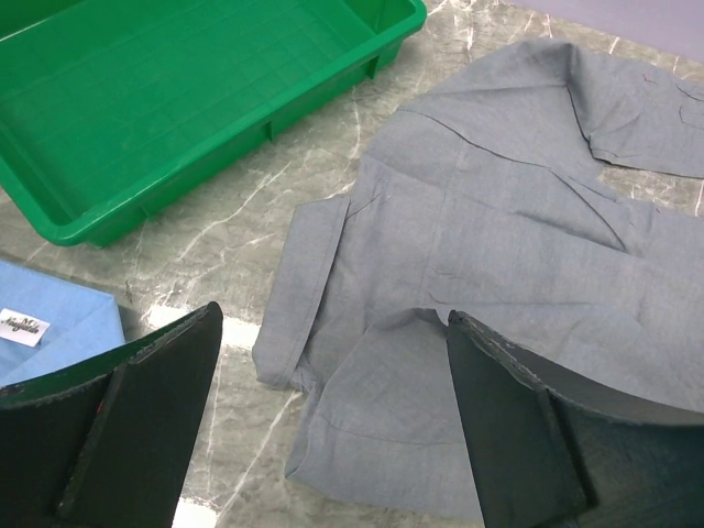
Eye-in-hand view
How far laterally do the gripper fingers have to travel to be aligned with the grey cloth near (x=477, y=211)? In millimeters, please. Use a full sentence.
The TCP must translate sideways to align with the grey cloth near (x=477, y=211), by 123 mm right.
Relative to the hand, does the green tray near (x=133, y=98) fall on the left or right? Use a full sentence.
With the gripper as reference, the green tray near (x=133, y=98) sits to the left.
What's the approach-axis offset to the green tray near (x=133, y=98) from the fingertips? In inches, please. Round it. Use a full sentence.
Looking down the gripper's axis, the fingertips are behind the green tray near (x=133, y=98) by 11 in.
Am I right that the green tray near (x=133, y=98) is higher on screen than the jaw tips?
Yes.
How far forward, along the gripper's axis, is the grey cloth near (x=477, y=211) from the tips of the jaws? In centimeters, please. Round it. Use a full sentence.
To be level with the grey cloth near (x=477, y=211), the gripper must still advance 22 cm.
